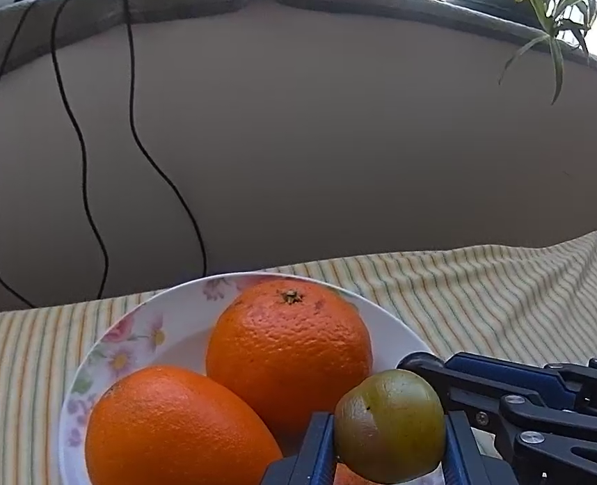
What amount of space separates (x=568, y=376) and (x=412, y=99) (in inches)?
13.40

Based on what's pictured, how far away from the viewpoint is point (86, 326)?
238 millimetres

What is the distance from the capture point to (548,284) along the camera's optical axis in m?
0.291

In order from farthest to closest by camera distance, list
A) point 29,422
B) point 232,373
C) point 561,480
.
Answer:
1. point 29,422
2. point 232,373
3. point 561,480

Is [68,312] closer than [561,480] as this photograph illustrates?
No

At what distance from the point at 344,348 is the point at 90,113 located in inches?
12.05

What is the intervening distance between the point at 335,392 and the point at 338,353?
0.015m

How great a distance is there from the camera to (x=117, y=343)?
0.632 ft

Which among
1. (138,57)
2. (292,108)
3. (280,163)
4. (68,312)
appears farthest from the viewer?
(280,163)

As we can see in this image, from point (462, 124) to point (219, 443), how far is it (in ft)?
1.404

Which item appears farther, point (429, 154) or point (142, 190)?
point (429, 154)

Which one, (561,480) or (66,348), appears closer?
(561,480)

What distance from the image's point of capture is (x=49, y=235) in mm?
373

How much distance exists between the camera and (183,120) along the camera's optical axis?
14.65 inches

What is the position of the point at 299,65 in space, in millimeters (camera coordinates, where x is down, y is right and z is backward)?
(-163, -5, -370)

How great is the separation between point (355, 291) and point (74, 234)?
0.933ft

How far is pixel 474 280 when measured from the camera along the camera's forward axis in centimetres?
29.1

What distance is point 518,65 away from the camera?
40.7 centimetres

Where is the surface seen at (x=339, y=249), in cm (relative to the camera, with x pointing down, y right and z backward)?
(0.8, 4.8, -50.6)

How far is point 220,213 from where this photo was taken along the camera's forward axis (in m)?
0.442

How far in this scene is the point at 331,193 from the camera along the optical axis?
45.8 centimetres

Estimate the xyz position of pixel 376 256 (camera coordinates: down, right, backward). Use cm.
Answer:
(1.0, 5.7, -31.0)

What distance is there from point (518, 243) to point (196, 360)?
0.525 m
